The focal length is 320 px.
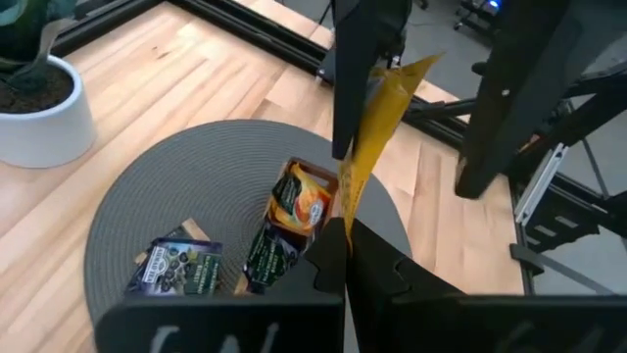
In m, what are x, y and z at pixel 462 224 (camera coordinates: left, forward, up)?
(-0.230, 0.496, -0.070)

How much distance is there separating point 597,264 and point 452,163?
208.4 centimetres

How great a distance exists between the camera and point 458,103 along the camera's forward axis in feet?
1.794

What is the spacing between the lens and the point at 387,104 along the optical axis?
97 mm

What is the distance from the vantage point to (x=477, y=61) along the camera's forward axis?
3141 mm

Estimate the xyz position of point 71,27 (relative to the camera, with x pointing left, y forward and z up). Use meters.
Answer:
(0.332, 0.426, 0.205)

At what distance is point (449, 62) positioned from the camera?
2.900 metres

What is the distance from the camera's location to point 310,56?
594mm

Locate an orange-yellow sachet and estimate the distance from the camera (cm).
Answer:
[377,124], 9.7 cm

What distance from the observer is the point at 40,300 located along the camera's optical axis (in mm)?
266

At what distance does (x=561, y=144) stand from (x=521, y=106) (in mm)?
582

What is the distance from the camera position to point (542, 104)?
3.31 inches

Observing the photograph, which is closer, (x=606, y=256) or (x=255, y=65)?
(x=255, y=65)

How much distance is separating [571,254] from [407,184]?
204.3cm

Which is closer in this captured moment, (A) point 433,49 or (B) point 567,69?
(B) point 567,69

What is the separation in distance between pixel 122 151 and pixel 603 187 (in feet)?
10.813

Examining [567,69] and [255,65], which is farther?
[255,65]

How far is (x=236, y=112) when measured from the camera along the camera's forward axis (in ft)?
1.530
